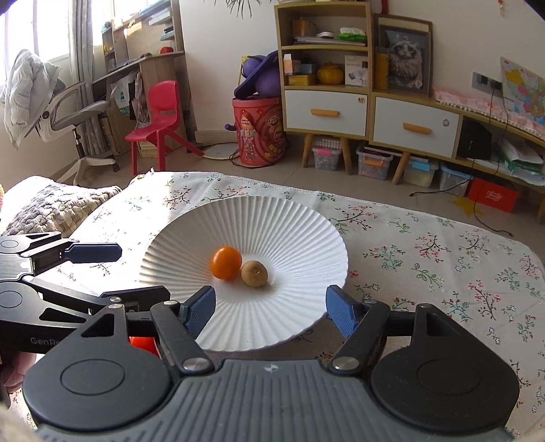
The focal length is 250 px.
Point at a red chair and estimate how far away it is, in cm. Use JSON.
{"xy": [158, 116], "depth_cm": 127.2}
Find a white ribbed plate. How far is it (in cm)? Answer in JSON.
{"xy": [300, 238], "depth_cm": 27.7}
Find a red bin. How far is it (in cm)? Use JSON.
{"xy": [261, 131], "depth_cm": 113.3}
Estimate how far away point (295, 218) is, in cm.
29.3
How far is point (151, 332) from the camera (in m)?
0.082
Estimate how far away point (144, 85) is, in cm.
120.4
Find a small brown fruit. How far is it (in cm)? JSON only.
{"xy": [254, 273], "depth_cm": 23.9}
